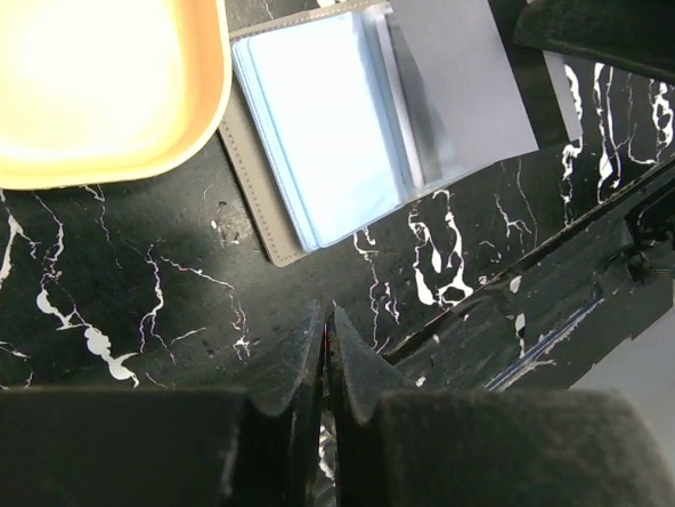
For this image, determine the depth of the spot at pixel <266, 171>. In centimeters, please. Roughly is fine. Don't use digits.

twenty centimetres

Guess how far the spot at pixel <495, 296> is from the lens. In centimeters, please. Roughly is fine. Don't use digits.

thirty centimetres

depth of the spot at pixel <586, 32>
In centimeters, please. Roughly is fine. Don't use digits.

sixteen centimetres

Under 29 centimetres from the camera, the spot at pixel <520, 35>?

yes

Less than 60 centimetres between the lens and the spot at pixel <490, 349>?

yes

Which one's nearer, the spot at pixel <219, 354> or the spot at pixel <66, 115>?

the spot at pixel <66, 115>

